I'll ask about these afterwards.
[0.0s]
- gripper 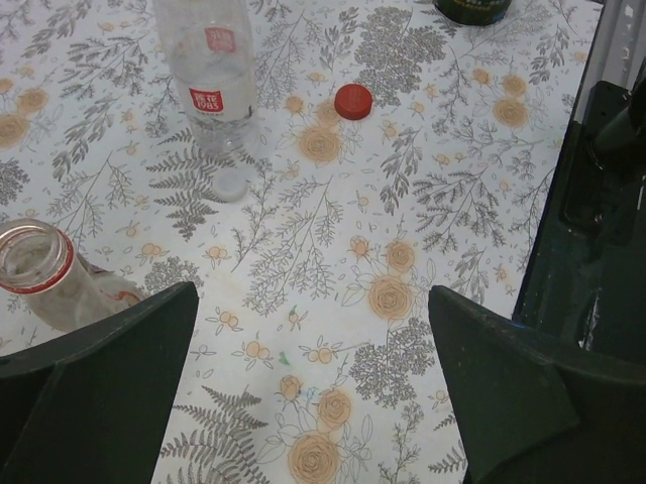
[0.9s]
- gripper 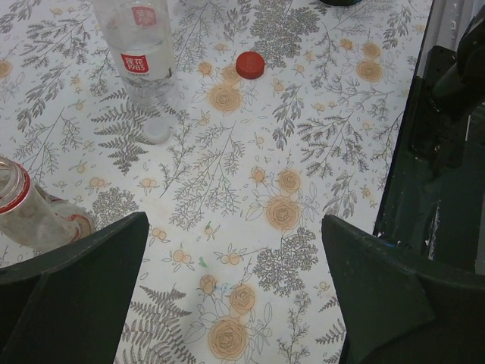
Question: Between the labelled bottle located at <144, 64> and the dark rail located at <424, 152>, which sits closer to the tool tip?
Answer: the labelled bottle

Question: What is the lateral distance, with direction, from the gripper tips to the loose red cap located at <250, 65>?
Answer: 19 mm to the right

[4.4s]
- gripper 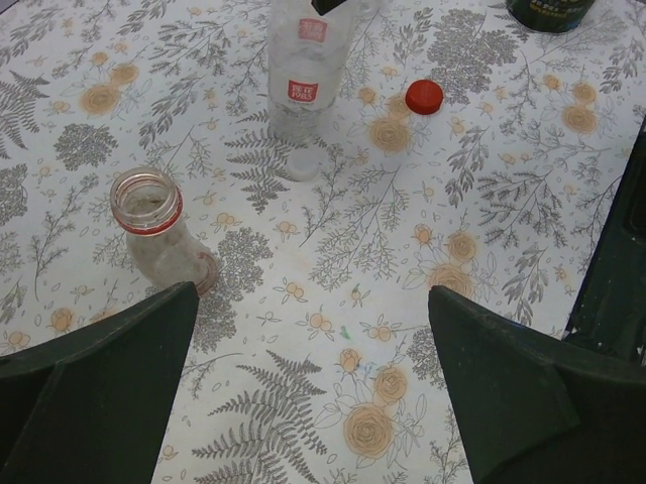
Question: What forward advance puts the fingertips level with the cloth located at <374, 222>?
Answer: 183 mm

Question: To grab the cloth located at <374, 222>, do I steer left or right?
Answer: right

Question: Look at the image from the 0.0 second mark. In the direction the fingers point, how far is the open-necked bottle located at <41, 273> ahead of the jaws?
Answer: 38 mm

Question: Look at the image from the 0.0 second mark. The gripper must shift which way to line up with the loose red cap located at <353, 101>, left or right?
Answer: right

